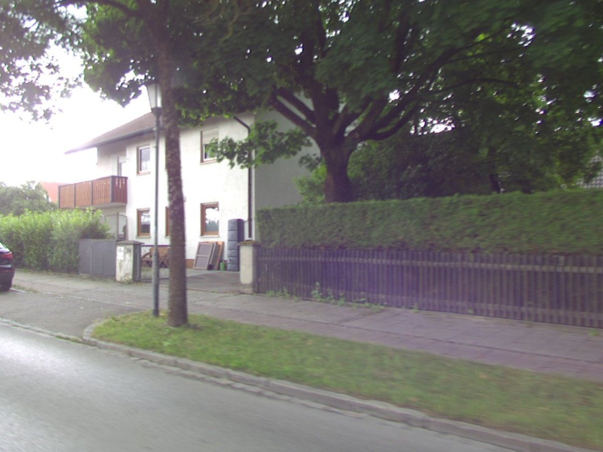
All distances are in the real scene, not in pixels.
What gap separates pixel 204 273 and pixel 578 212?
42.4 ft

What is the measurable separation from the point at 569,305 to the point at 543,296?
15.0 inches

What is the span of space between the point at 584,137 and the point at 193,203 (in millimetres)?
12820

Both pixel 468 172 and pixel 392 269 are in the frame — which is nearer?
pixel 392 269

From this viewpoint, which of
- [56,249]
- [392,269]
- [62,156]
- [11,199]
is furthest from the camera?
[11,199]

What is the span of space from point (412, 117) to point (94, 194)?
1607 cm

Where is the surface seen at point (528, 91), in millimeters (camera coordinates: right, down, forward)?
(5136, -2992, 12941)

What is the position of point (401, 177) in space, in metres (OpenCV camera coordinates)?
(2.50, -1.21, 13.91)

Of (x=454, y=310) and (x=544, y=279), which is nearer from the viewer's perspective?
(x=544, y=279)

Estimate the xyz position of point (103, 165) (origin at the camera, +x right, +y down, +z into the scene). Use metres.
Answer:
(-10.20, -3.02, 25.96)

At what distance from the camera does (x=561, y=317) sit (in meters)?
8.57

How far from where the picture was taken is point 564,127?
1352cm

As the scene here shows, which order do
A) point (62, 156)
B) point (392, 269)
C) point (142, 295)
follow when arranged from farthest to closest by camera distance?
point (62, 156) → point (142, 295) → point (392, 269)

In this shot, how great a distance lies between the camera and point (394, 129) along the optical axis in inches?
503

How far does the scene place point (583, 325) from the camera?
824 cm

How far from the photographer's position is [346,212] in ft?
35.3

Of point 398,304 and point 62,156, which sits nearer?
point 398,304

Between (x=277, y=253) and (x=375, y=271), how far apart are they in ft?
8.24

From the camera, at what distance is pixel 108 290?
1418 centimetres

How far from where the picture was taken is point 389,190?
43.9 feet

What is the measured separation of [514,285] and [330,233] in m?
3.46

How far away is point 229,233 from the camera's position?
19.0 m

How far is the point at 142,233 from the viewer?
914 inches
